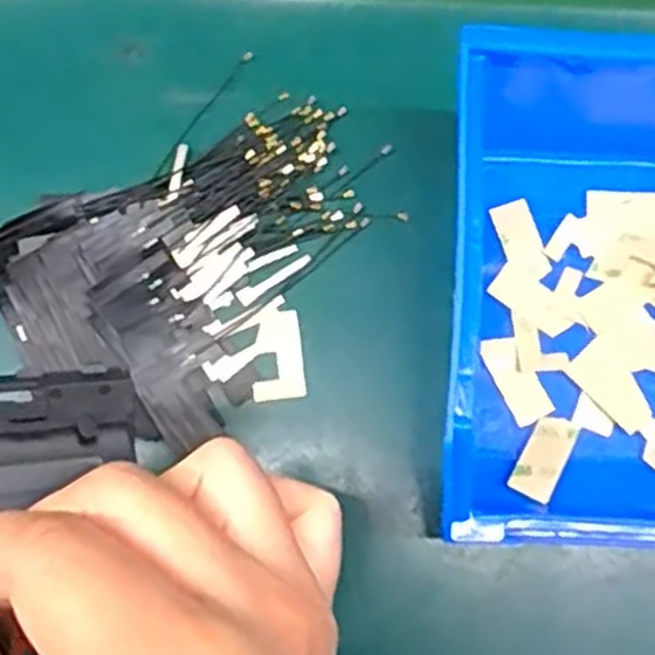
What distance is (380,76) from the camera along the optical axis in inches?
12.33

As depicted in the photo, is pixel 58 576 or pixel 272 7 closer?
pixel 58 576

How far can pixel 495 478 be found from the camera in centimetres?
27.4

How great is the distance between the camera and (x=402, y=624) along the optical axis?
0.280m

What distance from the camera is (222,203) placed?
0.302 metres

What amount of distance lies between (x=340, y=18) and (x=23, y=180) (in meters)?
0.129

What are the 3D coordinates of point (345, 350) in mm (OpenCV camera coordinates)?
(6, 7, 298)

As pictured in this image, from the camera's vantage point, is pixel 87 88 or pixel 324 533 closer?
pixel 324 533

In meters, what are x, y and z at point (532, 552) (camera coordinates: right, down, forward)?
(0.065, 0.071, 0.278)

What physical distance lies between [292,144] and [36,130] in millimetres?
96

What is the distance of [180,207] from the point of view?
0.298m

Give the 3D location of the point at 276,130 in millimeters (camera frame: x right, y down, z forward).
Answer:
(-18, -70, 309)

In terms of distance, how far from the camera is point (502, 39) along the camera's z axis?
0.237 metres

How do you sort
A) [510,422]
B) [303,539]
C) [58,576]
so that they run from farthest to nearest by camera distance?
[510,422] → [303,539] → [58,576]

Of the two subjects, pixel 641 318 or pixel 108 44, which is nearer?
pixel 641 318

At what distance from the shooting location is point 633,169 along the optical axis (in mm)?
297

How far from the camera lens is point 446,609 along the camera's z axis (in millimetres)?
280

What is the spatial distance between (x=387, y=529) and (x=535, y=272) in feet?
0.322

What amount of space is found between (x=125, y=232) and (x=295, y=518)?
129 millimetres

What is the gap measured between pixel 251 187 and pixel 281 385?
0.070 meters

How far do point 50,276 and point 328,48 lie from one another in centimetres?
12.7

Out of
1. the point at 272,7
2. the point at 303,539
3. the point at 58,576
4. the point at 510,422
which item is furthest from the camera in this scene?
the point at 272,7

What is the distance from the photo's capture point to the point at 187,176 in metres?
0.305
